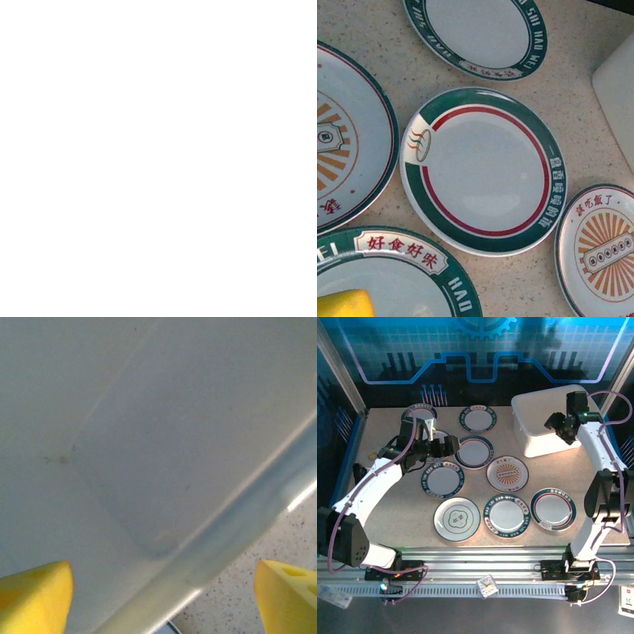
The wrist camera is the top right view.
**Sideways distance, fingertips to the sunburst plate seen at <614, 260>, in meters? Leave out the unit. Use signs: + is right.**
0.105

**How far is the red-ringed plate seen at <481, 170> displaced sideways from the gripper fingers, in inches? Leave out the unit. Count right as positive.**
-1.9

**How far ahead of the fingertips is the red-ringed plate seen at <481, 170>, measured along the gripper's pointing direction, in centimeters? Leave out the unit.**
23.8

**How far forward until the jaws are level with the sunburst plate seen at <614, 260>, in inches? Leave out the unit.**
9.4

